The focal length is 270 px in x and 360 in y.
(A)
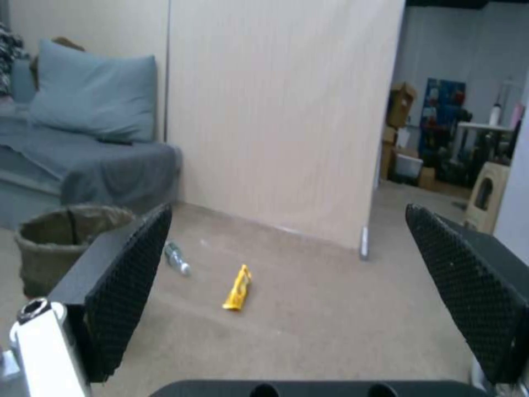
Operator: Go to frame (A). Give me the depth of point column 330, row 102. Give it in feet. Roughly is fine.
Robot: Looks like 5 feet.
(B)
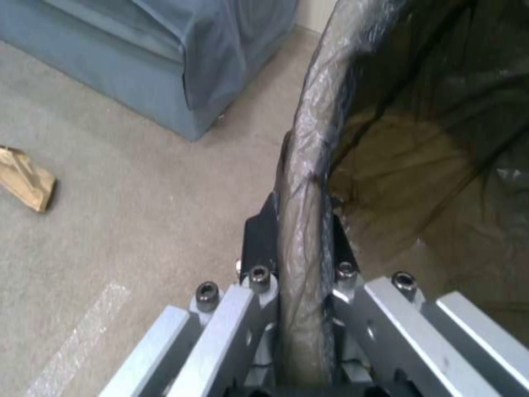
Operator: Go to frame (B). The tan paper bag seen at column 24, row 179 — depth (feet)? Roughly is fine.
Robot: It's 2 feet away.
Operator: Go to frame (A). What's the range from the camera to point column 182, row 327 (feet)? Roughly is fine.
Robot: I'd estimate 3 feet.
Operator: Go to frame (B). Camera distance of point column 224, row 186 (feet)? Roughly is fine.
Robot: I'd estimate 2 feet.
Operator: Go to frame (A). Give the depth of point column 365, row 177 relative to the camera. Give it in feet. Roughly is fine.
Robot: It's 5 feet away.
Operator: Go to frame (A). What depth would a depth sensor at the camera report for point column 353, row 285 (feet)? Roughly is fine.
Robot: Its depth is about 4 feet.
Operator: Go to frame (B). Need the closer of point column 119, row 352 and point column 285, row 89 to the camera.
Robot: It's point column 119, row 352.
